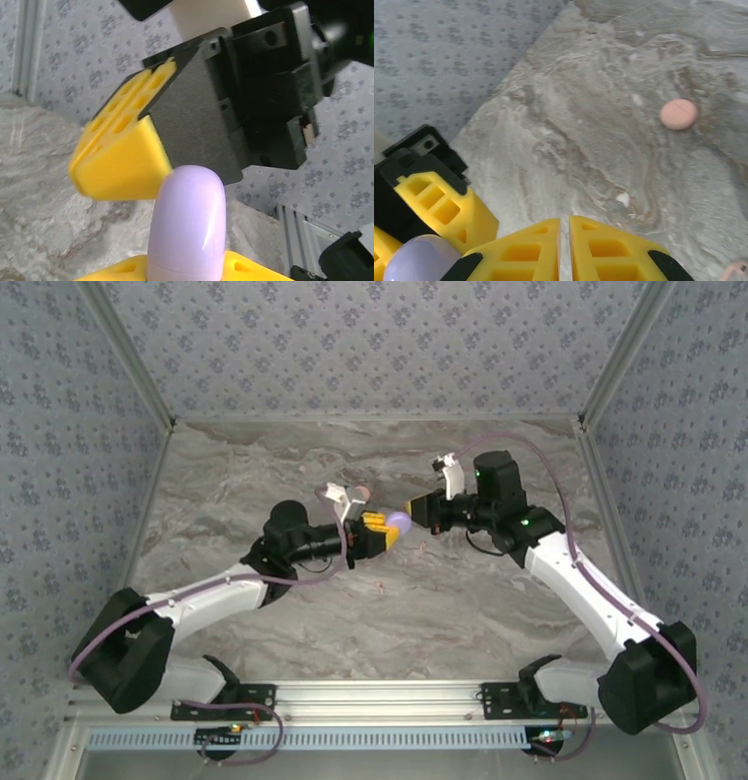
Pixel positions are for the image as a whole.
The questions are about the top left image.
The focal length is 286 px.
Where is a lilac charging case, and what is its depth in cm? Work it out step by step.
Location: (187, 236)
Edges: (149, 244), (224, 253)
Span in pixels = sqrt((224 - 149)^2 + (253 - 244)^2) = 76 px
True span: about 1.9 cm
Depth = focal length * true span / span in pixels = 286 * 1.9 / 76 = 7.1 cm
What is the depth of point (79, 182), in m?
0.112
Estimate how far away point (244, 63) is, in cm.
13.1
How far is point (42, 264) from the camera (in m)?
0.347
